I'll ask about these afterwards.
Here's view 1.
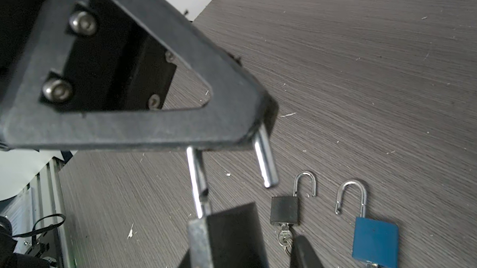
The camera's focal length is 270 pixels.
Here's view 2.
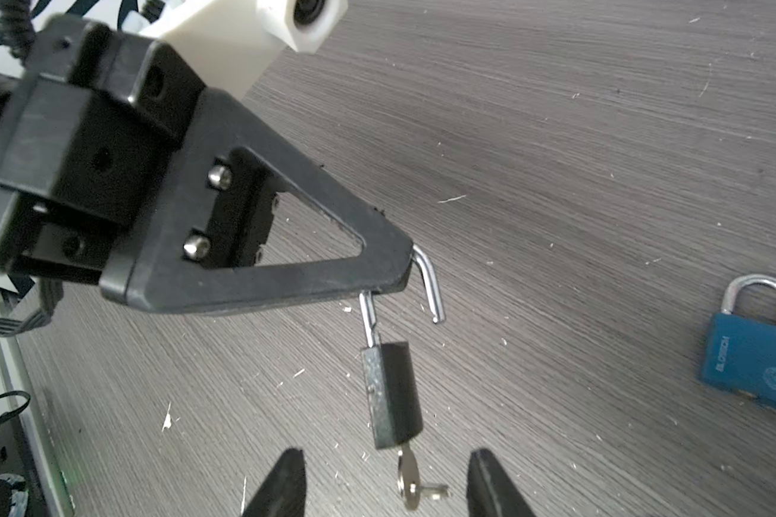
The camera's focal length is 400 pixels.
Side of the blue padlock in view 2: right.
